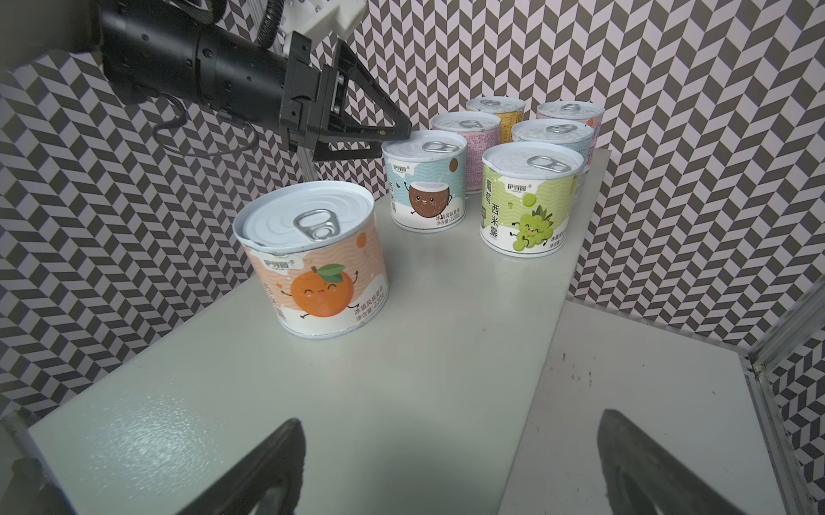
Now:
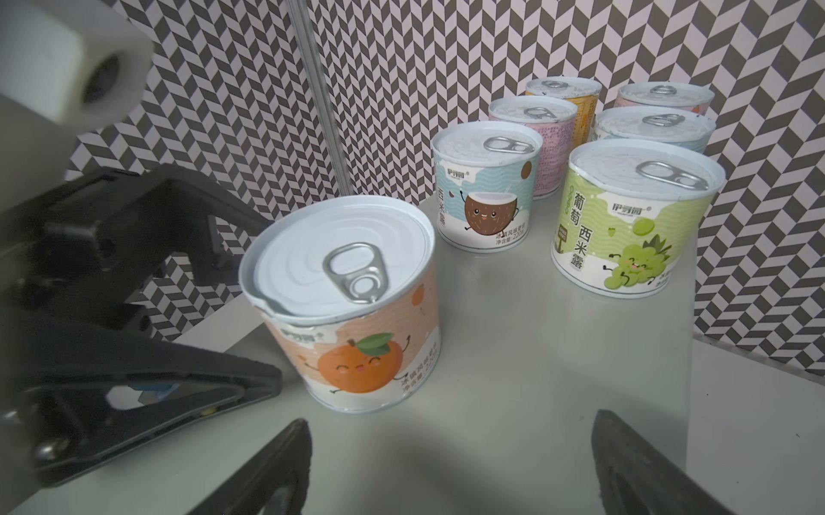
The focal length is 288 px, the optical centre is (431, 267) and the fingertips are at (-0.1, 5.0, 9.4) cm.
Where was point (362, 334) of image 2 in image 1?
[321, 263]
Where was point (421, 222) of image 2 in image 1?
[366, 196]
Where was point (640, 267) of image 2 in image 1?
[534, 231]
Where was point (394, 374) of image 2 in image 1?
[347, 302]
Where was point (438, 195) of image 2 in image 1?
[389, 188]
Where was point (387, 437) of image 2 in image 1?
[339, 355]
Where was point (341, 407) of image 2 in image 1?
[309, 333]
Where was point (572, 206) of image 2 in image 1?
[485, 189]
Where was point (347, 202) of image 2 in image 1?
[313, 186]
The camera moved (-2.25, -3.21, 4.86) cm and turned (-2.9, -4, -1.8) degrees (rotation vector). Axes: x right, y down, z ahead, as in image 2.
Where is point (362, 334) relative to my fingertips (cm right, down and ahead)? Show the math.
Match in image 1: (321, 263)
Lens distortion: small
Without the rotation = (321, 263) rotated by (2.9, 4, 1.8) degrees = (344, 246)
Disparity in y = 246 - 334 = -88 px
Pixels from centre = 246 - 267 = -21 px
Depth = (focal length × move down - pixels from centre × move ahead) / disparity = (288 × (-3.21) - (-21) × 4.86) / (-88) = (-924.48 - (-102.06)) / (-88) = -822.42 / (-88) = 9.3 cm
Right of the camera = (x - centre x) × depth / focal length = (362 - 431) × 9.3 / 288 = -2.2 cm
Down from the camera = (y - centre y) × depth / focal length = (334 - 267) × 9.3 / 288 = 2.2 cm
Offset = (right, down, depth) - fingertips = (-2.2, 2.2, 9.3) - (-0.1, 5.0, 9.4) = (-2.1, -2.8, -0.1) cm
Between the fingers? no
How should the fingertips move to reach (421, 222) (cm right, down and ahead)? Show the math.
Match in image 1: (366, 196)
Lens distortion: small
Without the rotation = (366, 196) rotated by (2.9, 4, 1.8) degrees = (389, 180)
Disparity in y = 180 - 222 = -42 px
Pixels from centre = 180 - 267 = -87 px
Depth = (focal length × move down - pixels from centre × move ahead) / disparity = (288 × (-3.21) - (-87) × 4.86) / (-42) = (-924.48 - (-422.82)) / (-42) = -501.66 / (-42) = 11.9 cm
Right of the camera ≈ -0.4 cm
Down from the camera ≈ -1.7 cm
Offset = (right, down, depth) - fingertips = (-0.4, -1.7, 11.9) - (-0.1, 5.0, 9.4) = (-0.3, -6.7, 2.5) cm
Between the fingers? no
